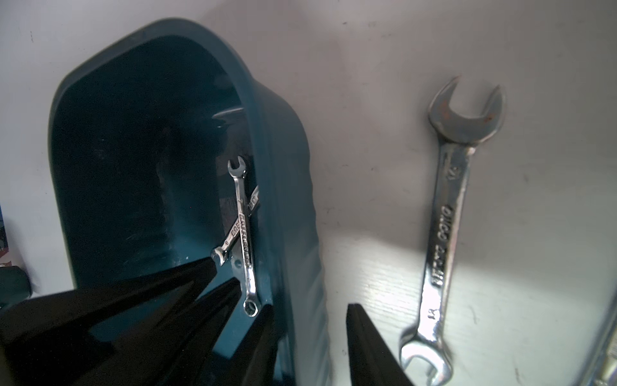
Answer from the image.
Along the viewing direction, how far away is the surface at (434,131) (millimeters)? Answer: 105
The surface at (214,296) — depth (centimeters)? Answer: 10.0
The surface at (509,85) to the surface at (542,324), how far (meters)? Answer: 0.101
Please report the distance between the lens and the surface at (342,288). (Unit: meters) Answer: 0.136
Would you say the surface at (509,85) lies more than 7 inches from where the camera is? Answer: no
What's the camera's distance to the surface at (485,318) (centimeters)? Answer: 10.7
